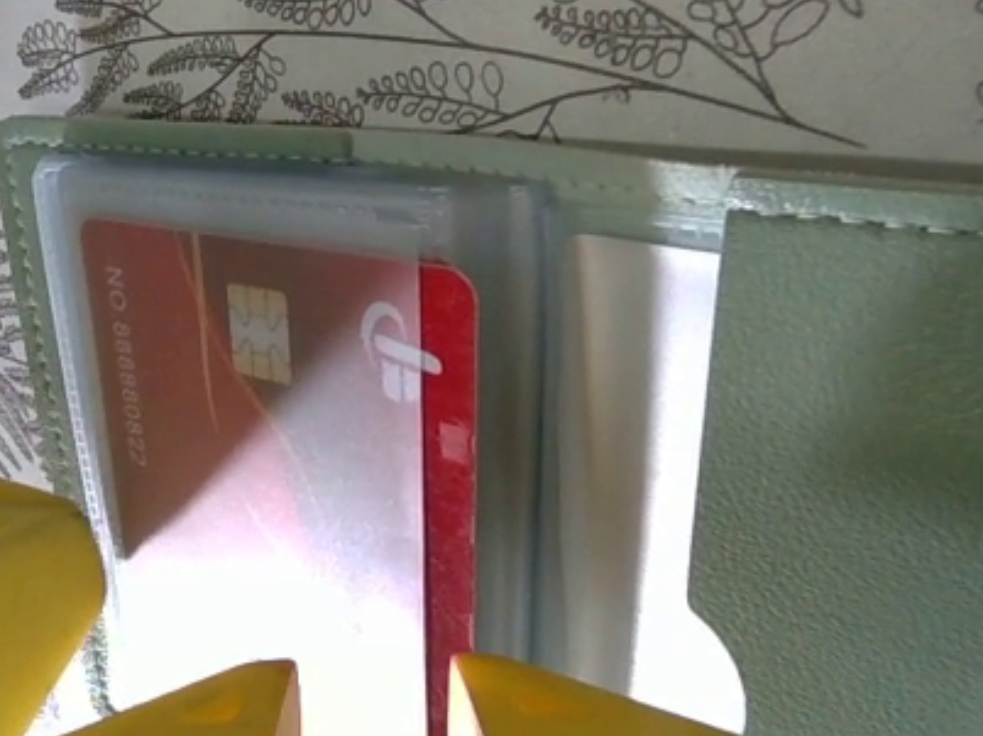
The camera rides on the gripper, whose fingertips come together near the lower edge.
Check whether the end effector's approach axis comes within 0.9 centimeters of the red credit card at (284, 414).
A: Yes B: No
B

How far forward must the end effector still travel before its fingertips come level with the red credit card at (284, 414)? No need to be exact.
3 centimeters

